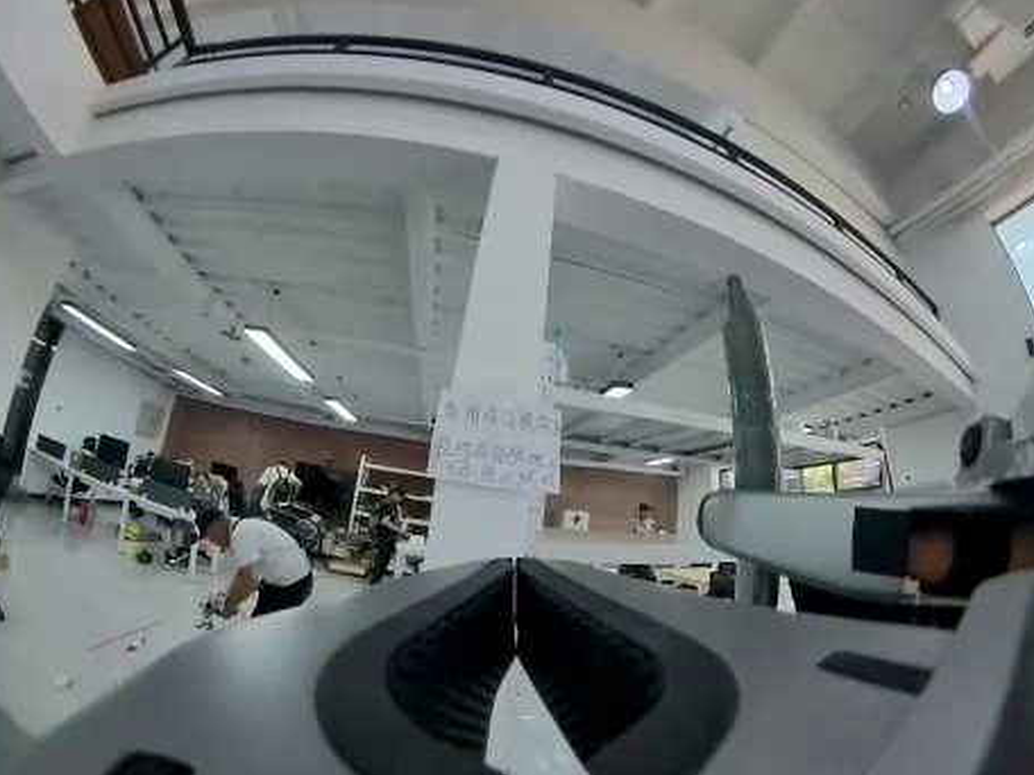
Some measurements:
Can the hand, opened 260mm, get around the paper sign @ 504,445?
yes
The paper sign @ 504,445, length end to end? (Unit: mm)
Roughly 286mm.
